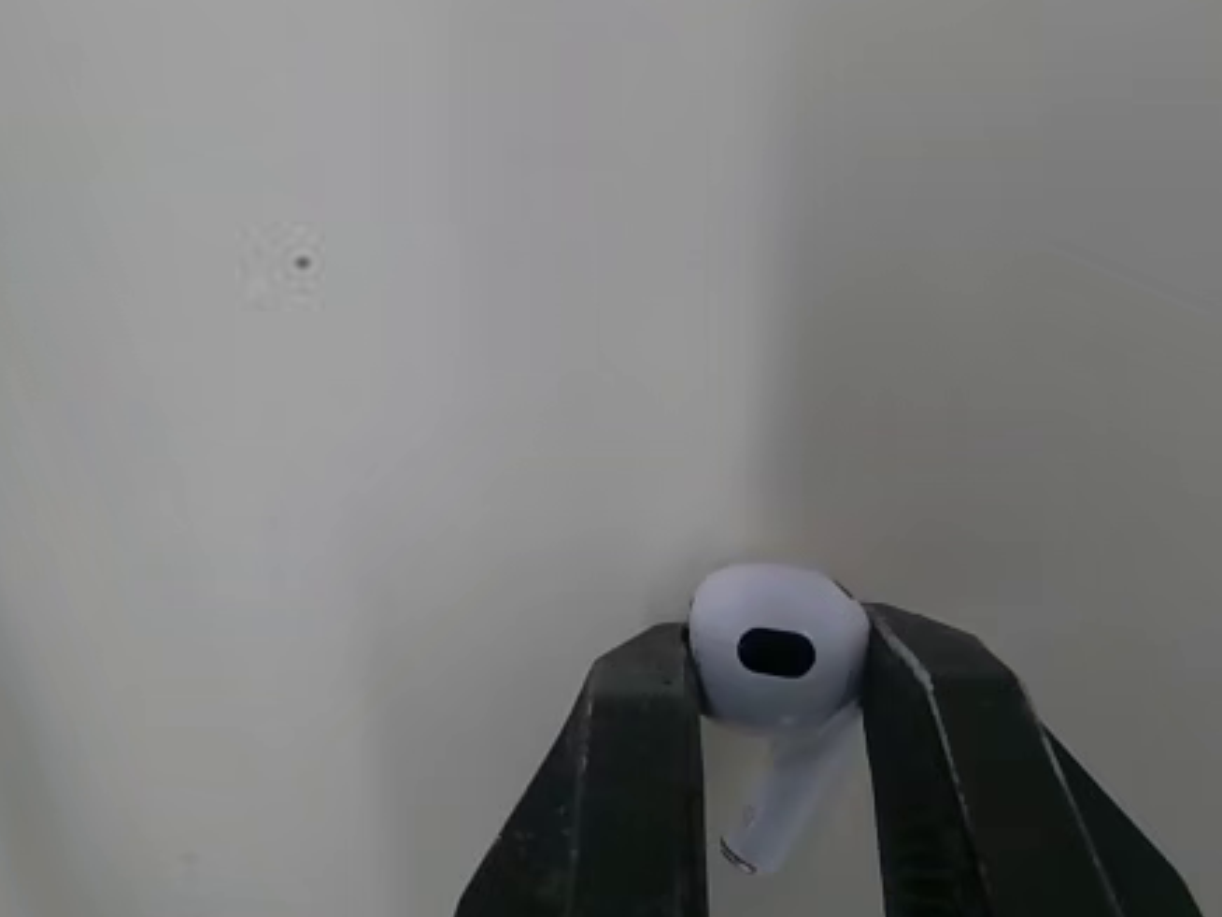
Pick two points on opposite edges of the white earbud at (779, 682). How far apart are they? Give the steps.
Actual size ≈ 2.8 cm
Opposite edges: (779, 567), (779, 865)
Size in pixels = 865 - 567 = 298 px
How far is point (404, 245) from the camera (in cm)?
9.2
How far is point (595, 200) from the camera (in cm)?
9.1
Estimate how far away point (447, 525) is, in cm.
10.0
